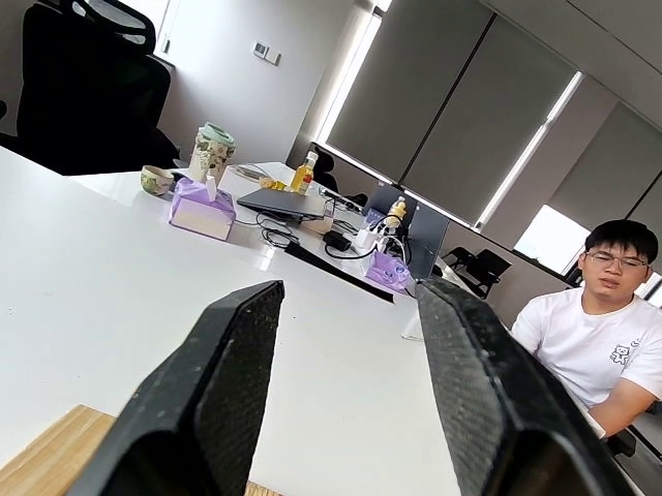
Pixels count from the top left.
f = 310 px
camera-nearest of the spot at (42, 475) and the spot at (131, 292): spot at (42, 475)
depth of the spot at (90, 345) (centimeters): 27.0
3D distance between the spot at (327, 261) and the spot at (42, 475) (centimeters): 63.1
